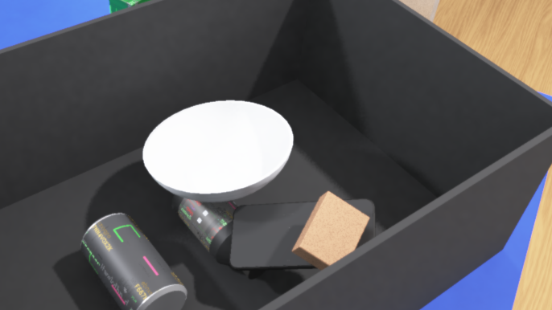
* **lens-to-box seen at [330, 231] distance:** 65 centimetres
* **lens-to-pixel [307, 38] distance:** 96 centimetres
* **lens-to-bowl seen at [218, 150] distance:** 81 centimetres
